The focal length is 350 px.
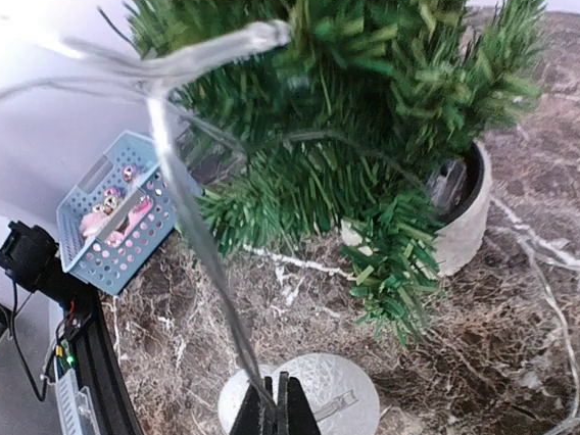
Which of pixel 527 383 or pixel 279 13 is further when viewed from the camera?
pixel 527 383

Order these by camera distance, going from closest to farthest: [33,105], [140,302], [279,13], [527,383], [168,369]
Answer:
[279,13] < [527,383] < [168,369] < [140,302] < [33,105]

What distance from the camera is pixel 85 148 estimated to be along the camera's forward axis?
605mm

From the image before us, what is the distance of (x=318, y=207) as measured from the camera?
0.13 m

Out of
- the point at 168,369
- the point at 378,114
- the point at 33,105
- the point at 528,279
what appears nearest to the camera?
the point at 378,114

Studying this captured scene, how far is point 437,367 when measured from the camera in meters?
0.19

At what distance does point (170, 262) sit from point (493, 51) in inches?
15.51

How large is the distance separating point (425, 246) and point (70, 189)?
2.288ft

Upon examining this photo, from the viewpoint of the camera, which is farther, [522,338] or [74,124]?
[74,124]

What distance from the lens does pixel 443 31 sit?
0.09 metres

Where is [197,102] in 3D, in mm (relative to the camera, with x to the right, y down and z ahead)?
(-27, -34, 96)

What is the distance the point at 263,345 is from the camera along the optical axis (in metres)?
0.27

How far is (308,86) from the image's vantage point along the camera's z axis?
9.3 centimetres

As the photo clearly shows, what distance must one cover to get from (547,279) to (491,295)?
41 millimetres

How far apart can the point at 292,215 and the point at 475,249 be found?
0.16 meters

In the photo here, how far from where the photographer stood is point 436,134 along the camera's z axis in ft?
0.36

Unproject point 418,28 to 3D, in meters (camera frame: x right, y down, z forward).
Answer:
(0.037, -0.054, 0.086)

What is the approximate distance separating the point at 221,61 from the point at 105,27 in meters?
0.65

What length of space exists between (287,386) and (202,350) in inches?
9.39

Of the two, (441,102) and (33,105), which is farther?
(33,105)

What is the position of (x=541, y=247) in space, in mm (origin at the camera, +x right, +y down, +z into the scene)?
(175, 21, 200)

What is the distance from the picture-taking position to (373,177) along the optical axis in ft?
0.42

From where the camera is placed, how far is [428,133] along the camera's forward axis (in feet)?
0.36
